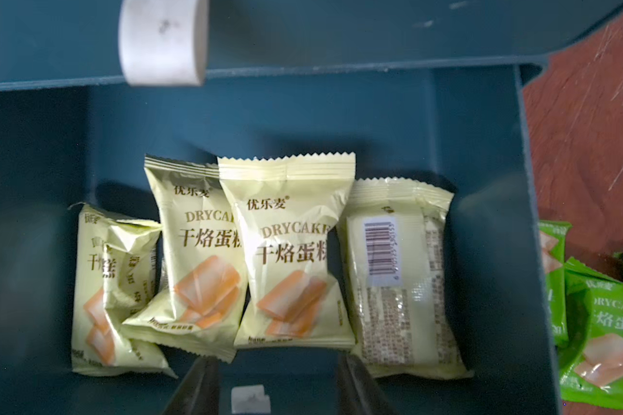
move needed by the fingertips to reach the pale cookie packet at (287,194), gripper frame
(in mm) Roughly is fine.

Estimate: 1 mm to the right, 28 mm up and 57 mm forward.

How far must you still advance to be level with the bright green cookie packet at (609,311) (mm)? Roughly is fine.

Still 83 mm.

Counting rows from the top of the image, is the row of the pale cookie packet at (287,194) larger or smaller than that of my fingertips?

The row number is smaller for the pale cookie packet at (287,194).

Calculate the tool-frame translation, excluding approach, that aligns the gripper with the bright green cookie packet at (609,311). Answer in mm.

Aligning the claw with the bright green cookie packet at (609,311) in the end effector's frame takes 194 mm to the right and 57 mm down.

